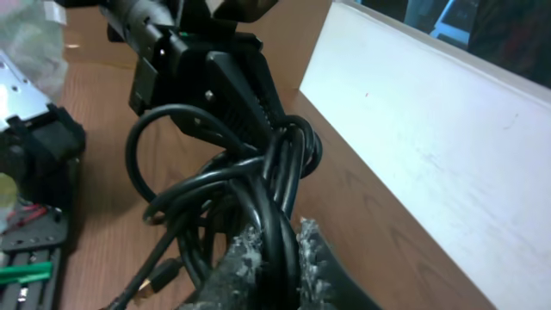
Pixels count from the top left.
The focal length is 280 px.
Give me the range from the camera to the white wall at [430, 112].
Answer: It's roughly 683 mm from the lens.
Work out how far the spot at pixel [403, 170] is from the camera's viewpoint.
Answer: That's 750 mm.
What distance is the spot at pixel [148, 127] from the camera at?
Answer: The depth is 694 mm.
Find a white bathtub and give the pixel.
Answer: I can't see the white bathtub here.
